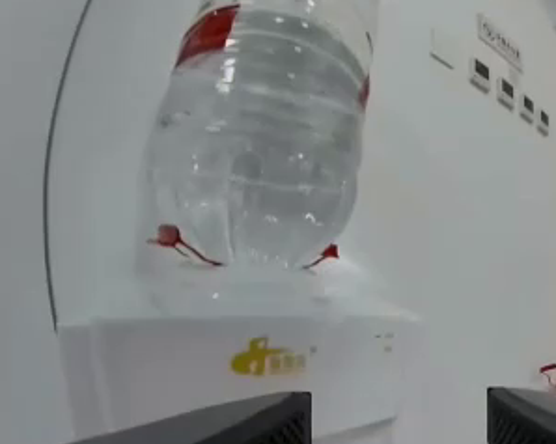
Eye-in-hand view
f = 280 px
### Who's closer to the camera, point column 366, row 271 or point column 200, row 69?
point column 200, row 69

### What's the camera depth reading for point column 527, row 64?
0.745m

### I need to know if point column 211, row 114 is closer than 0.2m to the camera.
no

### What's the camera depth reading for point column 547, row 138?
0.750m

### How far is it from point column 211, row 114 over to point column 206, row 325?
0.184m

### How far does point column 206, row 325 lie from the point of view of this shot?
0.200m

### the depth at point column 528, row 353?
0.660m

